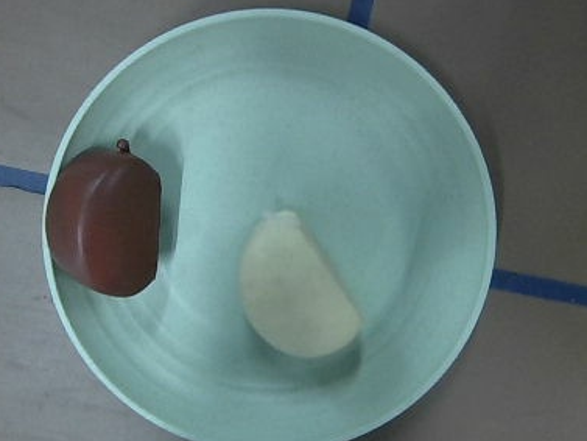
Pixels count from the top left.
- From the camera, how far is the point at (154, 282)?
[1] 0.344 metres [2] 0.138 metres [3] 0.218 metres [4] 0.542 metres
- 1
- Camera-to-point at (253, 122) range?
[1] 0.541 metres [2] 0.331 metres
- 2
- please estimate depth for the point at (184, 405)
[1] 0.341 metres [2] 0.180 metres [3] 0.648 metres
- 1
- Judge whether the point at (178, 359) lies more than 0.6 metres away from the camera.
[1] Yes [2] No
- 2
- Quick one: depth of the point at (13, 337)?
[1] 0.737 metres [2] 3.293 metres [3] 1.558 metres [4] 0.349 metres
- 4
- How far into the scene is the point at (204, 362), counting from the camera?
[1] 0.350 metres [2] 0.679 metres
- 1
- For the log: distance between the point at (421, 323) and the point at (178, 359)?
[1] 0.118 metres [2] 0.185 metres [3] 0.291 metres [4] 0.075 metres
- 1
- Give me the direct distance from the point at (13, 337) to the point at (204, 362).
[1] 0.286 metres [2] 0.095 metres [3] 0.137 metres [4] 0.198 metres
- 2
